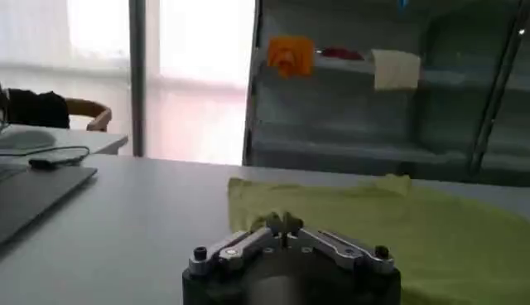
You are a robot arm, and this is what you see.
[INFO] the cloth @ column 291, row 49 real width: 17.8cm
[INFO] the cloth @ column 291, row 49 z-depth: 106.4cm
